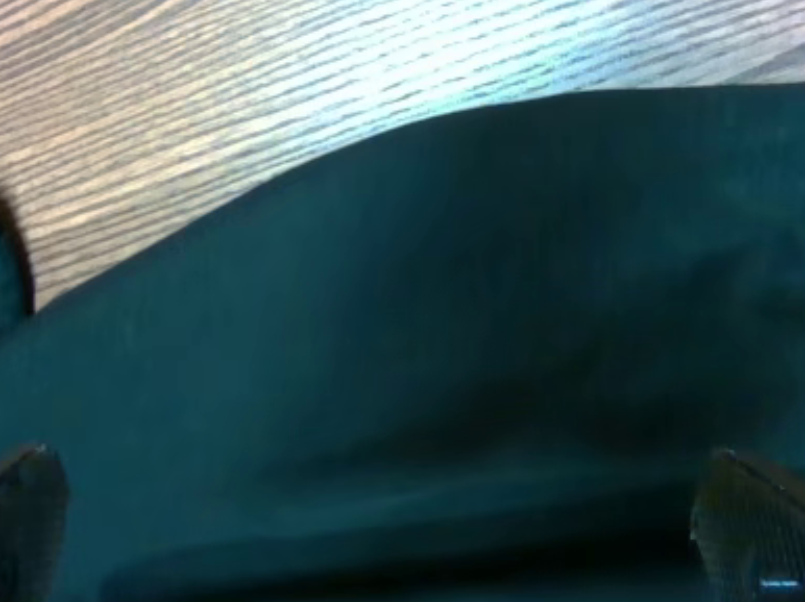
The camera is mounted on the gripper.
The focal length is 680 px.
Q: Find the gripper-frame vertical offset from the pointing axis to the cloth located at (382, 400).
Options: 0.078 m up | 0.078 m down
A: 0.078 m down
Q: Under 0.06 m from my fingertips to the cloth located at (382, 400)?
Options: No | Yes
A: No
